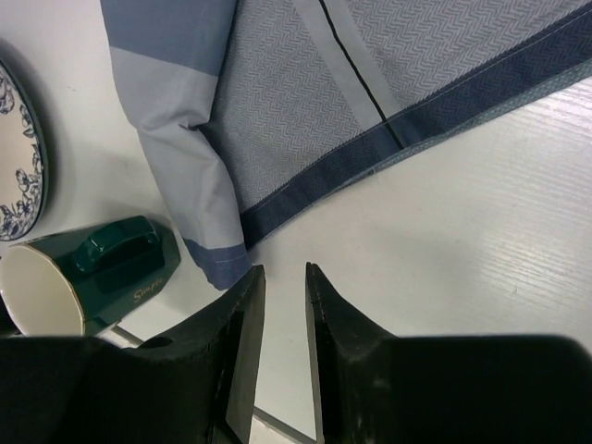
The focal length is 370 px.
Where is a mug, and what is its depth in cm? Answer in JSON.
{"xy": [70, 282], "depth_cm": 22.8}
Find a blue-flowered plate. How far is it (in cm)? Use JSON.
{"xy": [23, 179], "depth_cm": 38.2}
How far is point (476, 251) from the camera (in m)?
0.229
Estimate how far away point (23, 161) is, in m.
0.373
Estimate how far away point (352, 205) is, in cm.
25.3
